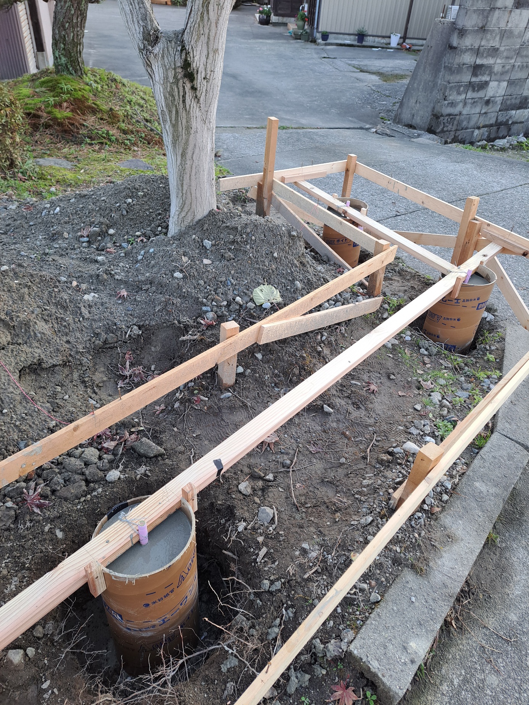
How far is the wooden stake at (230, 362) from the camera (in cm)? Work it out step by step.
Edges: (230, 321), (226, 388)
True span: about 30.8 cm
Apparent span = sqrt((230 - 226)^2 + (388 - 321)^2) = 67 px
Focal length: about 490 px
Distance = focal length * true span / apparent span = 490 * 30.8 / 67 = 225.3 cm
